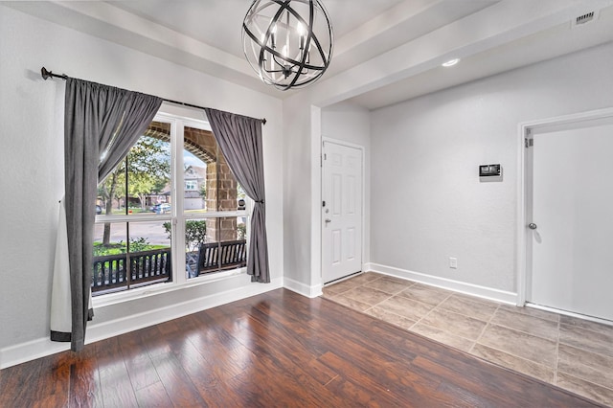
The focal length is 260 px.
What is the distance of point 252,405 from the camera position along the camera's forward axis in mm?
1634

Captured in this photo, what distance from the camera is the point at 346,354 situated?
2154 millimetres

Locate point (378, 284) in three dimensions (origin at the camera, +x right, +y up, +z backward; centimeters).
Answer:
(106, -119, -384)

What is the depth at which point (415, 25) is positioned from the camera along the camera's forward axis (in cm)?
214

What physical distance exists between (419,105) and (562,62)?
153 cm

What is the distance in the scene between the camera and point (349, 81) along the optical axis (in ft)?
9.46

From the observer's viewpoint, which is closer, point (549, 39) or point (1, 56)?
point (1, 56)

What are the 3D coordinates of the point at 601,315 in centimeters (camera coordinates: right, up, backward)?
(301, -114, -266)

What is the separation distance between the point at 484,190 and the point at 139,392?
401 cm

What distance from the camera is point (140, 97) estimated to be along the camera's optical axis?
247cm

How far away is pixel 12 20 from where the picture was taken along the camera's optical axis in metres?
1.99

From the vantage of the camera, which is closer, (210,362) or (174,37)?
(210,362)

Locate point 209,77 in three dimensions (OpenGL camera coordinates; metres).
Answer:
(-1.12, 1.46, -3.01)

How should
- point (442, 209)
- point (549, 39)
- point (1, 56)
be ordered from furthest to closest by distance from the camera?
point (442, 209) > point (549, 39) > point (1, 56)

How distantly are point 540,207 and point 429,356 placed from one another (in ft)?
7.35

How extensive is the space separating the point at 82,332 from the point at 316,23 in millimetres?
3269

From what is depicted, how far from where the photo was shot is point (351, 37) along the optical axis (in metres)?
2.47

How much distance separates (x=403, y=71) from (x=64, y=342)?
3.79 metres

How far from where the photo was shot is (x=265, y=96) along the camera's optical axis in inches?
139

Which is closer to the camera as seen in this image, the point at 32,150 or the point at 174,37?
the point at 32,150

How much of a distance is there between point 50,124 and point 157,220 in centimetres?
116

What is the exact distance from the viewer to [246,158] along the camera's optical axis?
3.19m

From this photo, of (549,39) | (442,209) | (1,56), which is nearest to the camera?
(1,56)
